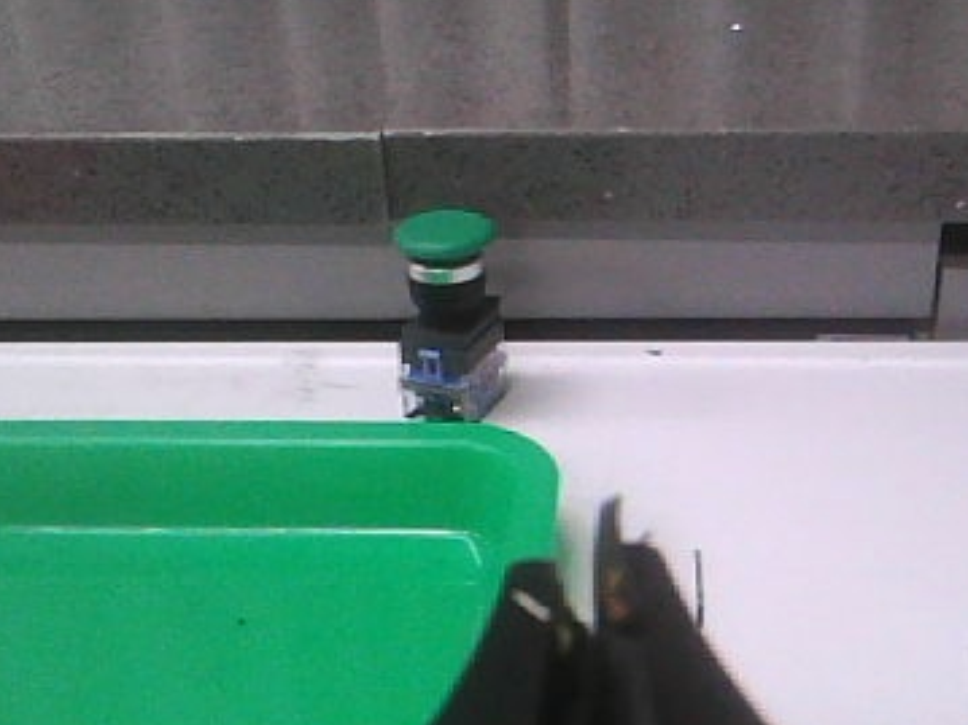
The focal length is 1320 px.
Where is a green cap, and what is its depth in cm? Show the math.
Position in the image: (438, 233)
Edge pixels: (395, 235), (492, 235)
Apparent size = 492 - 395 = 97 px
True size ~ 3.6 cm
Depth = focal length * true size / apparent size = 1320 * 3.6 / 97 = 49.0 cm
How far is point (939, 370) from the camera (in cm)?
53.4
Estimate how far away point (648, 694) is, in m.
0.088
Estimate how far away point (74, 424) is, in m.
0.451
